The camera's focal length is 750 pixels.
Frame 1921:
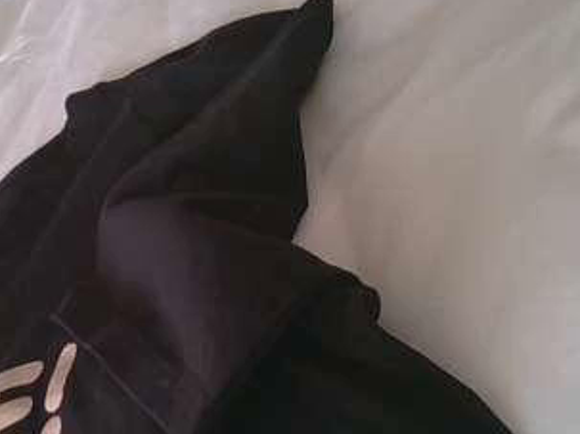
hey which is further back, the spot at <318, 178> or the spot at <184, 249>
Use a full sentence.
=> From the camera's viewpoint, the farther of the spot at <318, 178> and the spot at <184, 249> is the spot at <318, 178>.
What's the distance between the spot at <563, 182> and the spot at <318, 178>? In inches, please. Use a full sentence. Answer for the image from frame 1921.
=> distance from the spot at <563, 182> to the spot at <318, 178> is roughly 4.3 in
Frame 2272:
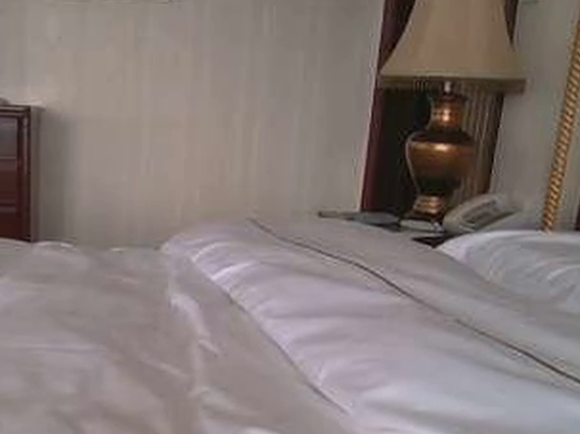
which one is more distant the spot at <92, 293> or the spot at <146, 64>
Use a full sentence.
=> Between the spot at <146, 64> and the spot at <92, 293>, the one that lies farther from the camera is the spot at <146, 64>.
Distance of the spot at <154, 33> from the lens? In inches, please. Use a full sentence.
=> From the lens, the spot at <154, 33> is about 136.3 in away.
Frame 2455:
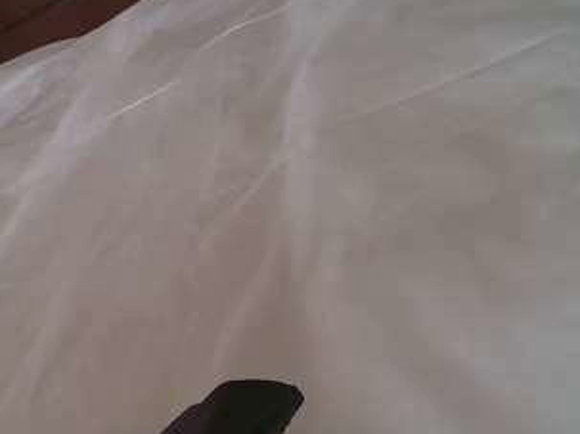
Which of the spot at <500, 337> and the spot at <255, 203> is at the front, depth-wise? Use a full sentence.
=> Looking at the spot at <500, 337> and the spot at <255, 203>, what sits nearer the lens is the spot at <500, 337>.
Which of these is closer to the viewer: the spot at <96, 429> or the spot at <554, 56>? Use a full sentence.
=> Depth-wise, of the spot at <96, 429> and the spot at <554, 56>, the nearer is the spot at <96, 429>.
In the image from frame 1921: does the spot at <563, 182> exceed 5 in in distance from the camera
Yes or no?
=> yes
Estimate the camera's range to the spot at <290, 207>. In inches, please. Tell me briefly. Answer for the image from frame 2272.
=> The depth of the spot at <290, 207> is 146.9 in.
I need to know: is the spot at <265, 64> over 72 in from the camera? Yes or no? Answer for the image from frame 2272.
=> yes
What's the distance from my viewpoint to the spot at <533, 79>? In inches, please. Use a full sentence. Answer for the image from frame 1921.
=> The distance from the camera to the spot at <533, 79> is 9.8 in.
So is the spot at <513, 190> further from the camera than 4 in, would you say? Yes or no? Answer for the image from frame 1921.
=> yes
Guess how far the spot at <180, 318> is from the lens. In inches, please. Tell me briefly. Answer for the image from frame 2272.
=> The spot at <180, 318> sits 40.7 in from the camera.
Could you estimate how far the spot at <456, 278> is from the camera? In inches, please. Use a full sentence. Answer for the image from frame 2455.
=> Along the camera's viewing axis, the spot at <456, 278> is 14.6 in out.
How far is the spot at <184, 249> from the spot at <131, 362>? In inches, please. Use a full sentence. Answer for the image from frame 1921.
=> The real-world distance between the spot at <184, 249> and the spot at <131, 362> is approximately 2.0 in.
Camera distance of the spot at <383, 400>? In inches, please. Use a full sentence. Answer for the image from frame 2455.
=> Relative to the camera, the spot at <383, 400> sits at a depth of 13.0 in.
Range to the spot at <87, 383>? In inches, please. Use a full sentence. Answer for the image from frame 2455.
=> The spot at <87, 383> lies at roughly 16.4 in from the camera.
